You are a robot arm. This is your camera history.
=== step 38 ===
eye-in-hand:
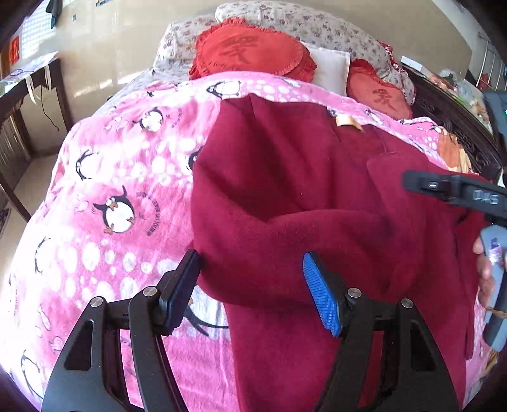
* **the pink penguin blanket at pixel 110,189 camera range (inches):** 6.7
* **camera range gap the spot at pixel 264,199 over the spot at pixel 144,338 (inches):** 4.3
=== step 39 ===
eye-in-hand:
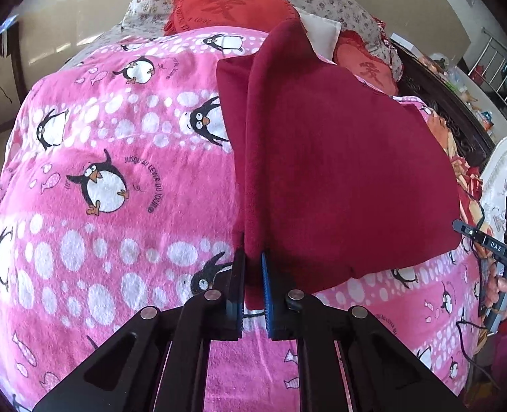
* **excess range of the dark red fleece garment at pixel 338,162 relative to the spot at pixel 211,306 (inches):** 3.3
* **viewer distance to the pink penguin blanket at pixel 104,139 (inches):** 5.2
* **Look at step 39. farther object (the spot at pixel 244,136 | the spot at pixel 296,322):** spot at pixel 244,136
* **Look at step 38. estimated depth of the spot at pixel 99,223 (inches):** 5.6
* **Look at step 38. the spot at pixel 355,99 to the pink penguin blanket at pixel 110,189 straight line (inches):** 35.2
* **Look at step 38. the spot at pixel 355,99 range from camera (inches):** 26.0
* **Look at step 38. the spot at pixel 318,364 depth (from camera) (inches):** 3.9
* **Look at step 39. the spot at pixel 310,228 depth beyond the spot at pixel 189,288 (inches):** 0.8
